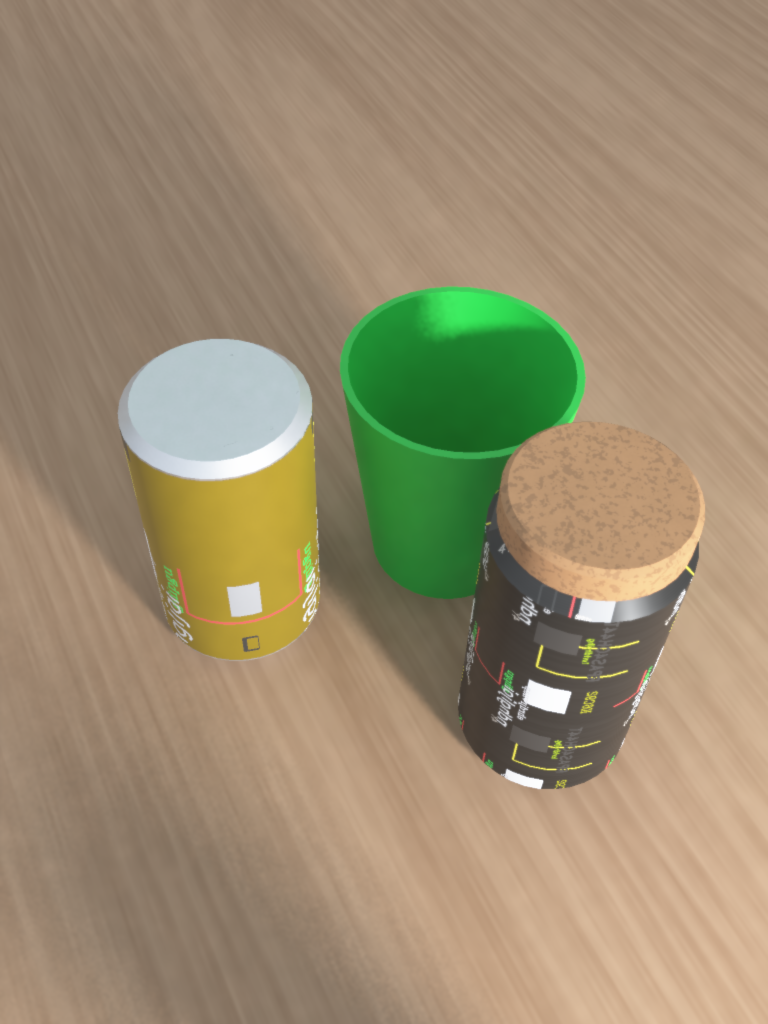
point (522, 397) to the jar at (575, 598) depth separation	132 millimeters
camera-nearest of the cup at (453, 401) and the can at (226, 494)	the can
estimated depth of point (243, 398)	370 millimeters
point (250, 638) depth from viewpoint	430 millimeters
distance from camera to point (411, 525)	423 millimeters
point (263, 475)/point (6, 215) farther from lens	point (6, 215)
